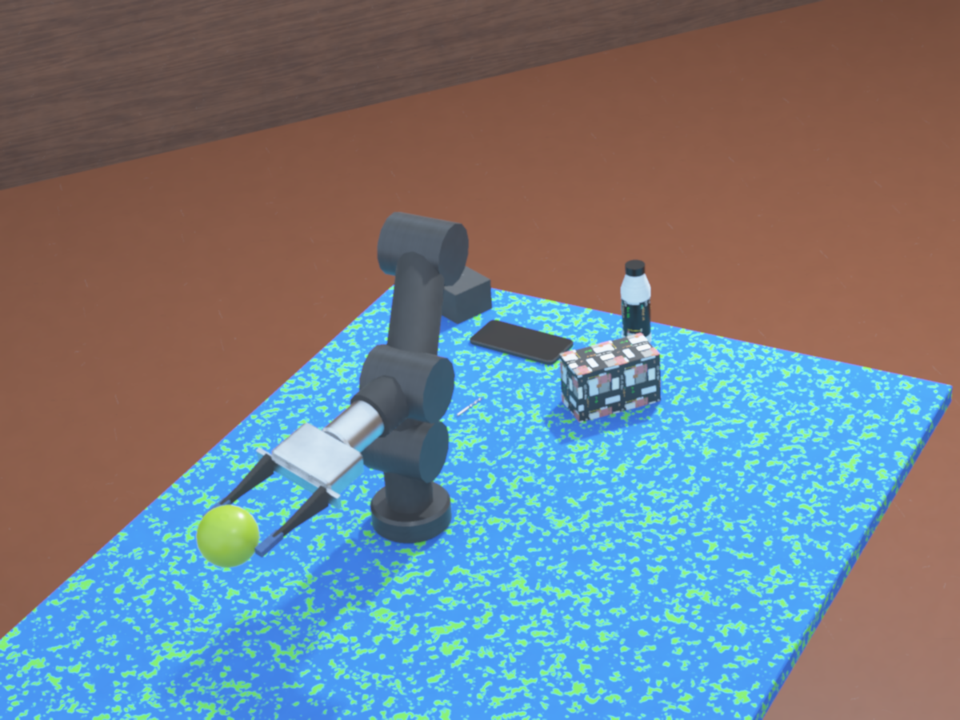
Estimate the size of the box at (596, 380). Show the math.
Actual size ≈ 14.6 cm
Edge pixels: (561, 390), (660, 364)
Size in the image = √((660 - 561)² + (390 - 364)²) = 102 px
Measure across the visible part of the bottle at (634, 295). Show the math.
Actual size ≈ 11.4 cm
Edge pixels: (634, 260), (636, 333)
Size in the image = √((636 - 634)² + (333 - 260)²) = 73 px
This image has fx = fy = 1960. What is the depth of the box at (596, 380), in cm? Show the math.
Depth = focal length · actual size / size in the image = 1960 · 14.6 / 102 = 280.5 cm
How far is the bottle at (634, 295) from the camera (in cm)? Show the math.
Depth = focal length · actual size / size in the image = 1960 · 11.4 / 73 = 306.1 cm
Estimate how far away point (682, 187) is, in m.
4.851
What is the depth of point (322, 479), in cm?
223.7
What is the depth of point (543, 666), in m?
2.338
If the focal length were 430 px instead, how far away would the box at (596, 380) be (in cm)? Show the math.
Depth = focal length · actual size / size in the image = 430 · 14.6 / 102 = 61.5 cm
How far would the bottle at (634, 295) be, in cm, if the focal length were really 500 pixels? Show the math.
Depth = focal length · actual size / size in the image = 500 · 11.4 / 73 = 78.1 cm
